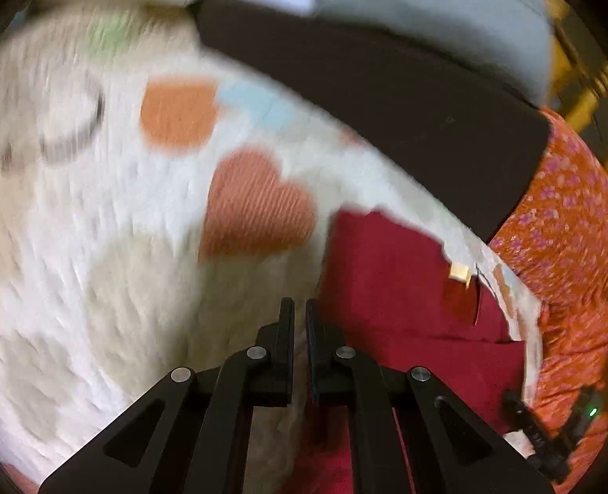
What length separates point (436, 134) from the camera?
0.895ft

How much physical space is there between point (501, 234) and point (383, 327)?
15.94 inches

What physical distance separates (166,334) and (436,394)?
0.418ft

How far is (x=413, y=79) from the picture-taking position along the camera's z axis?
231 mm

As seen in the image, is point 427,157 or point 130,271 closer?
point 130,271

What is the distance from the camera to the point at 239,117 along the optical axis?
19.2 centimetres

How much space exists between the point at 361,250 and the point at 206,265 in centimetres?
10.5

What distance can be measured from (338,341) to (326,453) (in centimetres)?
9.9

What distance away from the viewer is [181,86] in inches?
6.90

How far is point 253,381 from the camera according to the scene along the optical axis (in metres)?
0.068

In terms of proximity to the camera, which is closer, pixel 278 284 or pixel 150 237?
pixel 150 237

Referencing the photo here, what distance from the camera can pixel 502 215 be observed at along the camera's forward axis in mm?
329

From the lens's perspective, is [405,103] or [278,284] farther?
[405,103]

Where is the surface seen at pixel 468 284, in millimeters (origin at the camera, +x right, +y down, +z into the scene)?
(207, 46, 252)

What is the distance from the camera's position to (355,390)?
0.061 m

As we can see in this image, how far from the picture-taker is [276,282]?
0.509 feet

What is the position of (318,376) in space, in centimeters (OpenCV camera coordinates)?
(0.5, 4.2, 7.1)
